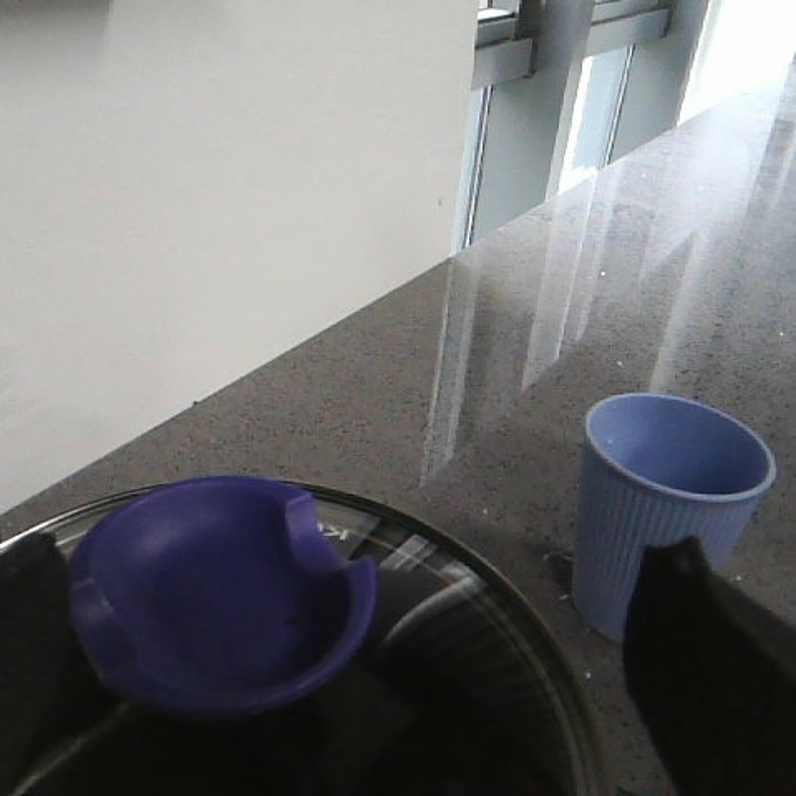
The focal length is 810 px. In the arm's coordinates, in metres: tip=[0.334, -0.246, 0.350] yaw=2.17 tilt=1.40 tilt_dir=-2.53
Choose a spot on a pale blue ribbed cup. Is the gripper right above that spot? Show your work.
Pale blue ribbed cup: pixel (675, 471)
Spot straight below the gripper: below the image
Offset right in the image ≈ 0.164 m
Offset up in the image ≈ 0.243 m
Image right, in the arm's axes = (cos(yaw), sin(yaw)) = (cos(2.17), sin(2.17)) = (-0.564, 0.826)
Image up, in the arm's axes = (-sin(yaw), cos(yaw)) = (-0.826, -0.564)
Move = offset right × image right + offset up × image up = 0.164 × (-0.564, 0.826) + 0.243 × (-0.826, -0.564) = (-0.293, -0.002) m
Target = tip + move = (0.334, -0.246) + (-0.293, -0.002) = (0.041, -0.248) m
Length of the move = √((-0.293)² + (-0.002)²) = 0.293 m
Lined up (within 0.02 m)? 0.293 ≥ 0.02, so no
